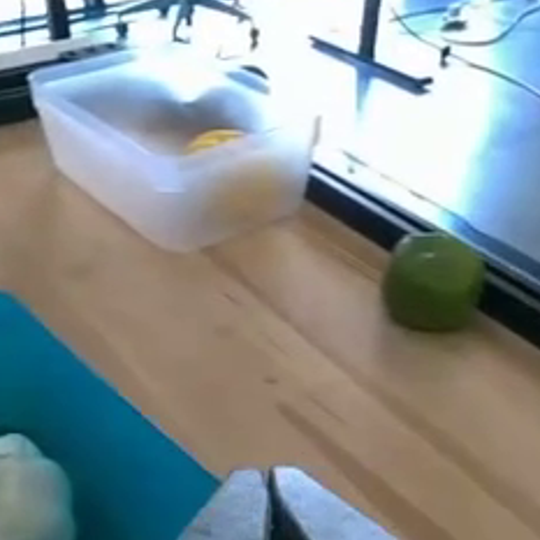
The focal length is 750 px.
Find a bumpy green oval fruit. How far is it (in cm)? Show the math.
Pixel: (436, 267)
Edge pixels: (383, 282), (483, 282)
Span in the image = 483 - 383 = 100 px
Actual span ≈ 4.9 cm
Depth = focal length · actual span / span in the image = 750 · 4.9 / 100 = 36.8 cm
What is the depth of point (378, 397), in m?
0.358
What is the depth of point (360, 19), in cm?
333.3
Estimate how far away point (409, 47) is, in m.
3.372
